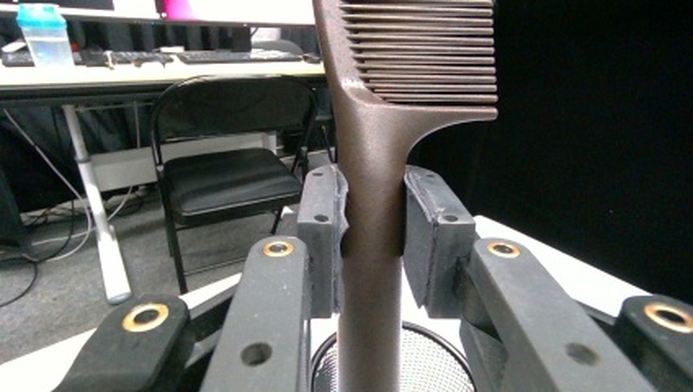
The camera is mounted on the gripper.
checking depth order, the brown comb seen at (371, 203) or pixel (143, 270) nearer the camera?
the brown comb seen at (371, 203)
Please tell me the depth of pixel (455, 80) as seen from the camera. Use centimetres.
10.4cm
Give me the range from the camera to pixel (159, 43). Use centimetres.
159.7cm
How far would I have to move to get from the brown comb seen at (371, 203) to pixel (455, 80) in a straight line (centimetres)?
4.4cm
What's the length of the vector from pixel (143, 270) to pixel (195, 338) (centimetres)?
152.0cm
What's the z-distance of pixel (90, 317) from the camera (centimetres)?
113.9cm
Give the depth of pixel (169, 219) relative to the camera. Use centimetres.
102.0cm
